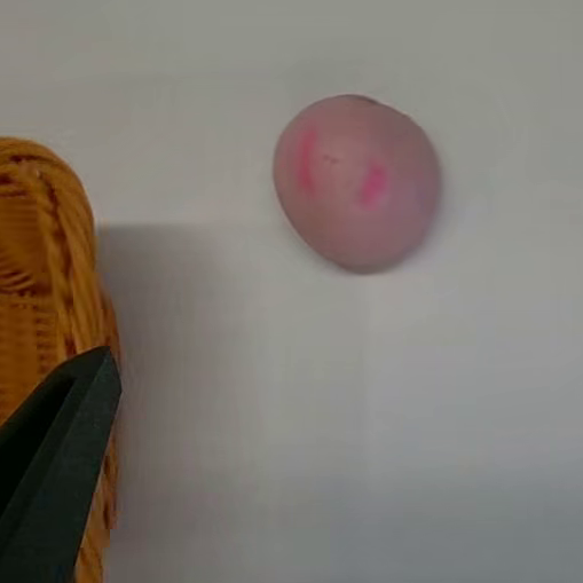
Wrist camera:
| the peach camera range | 11.3 inches |
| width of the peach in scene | 2.9 inches |
